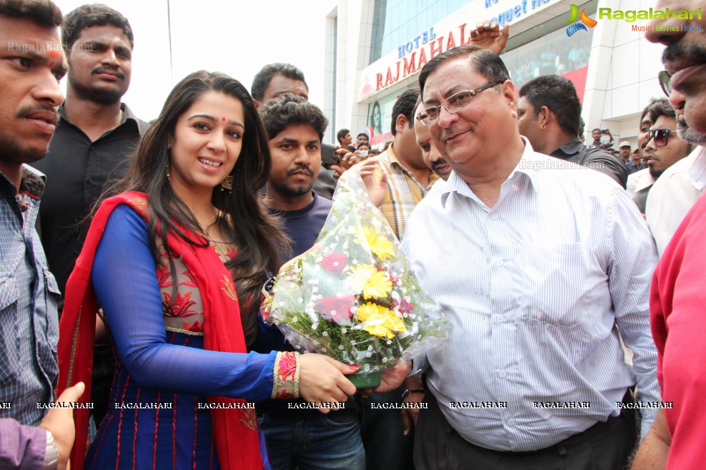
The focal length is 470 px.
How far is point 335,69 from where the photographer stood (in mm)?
35719

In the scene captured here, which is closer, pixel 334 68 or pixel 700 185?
pixel 700 185

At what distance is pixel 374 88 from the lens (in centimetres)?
2734

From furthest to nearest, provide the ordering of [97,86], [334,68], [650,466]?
[334,68]
[97,86]
[650,466]

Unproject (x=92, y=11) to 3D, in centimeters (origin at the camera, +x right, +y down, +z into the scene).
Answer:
(-162, -139, 290)

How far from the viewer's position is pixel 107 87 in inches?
111

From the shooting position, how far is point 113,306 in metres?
1.56

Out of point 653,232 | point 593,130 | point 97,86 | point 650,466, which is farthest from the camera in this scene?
point 593,130

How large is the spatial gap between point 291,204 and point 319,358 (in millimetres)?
1401

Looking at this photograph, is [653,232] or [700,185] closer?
[700,185]

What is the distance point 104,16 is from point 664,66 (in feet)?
9.95

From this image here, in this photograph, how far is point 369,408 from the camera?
2.56 meters

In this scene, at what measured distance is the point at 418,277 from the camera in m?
2.01

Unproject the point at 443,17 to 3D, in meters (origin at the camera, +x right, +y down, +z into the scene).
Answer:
(4.25, -10.26, 22.00)

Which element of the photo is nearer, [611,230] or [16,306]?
[16,306]

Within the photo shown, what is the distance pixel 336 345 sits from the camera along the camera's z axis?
1.55 m

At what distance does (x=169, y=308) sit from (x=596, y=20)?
15.1 metres

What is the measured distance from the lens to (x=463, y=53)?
6.81 ft

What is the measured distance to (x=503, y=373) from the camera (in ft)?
5.76

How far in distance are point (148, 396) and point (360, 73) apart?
29.8 metres

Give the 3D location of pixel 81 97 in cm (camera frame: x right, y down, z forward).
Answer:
(-164, -83, 282)

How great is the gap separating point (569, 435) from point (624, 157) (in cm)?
997

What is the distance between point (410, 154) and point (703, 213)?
2272mm
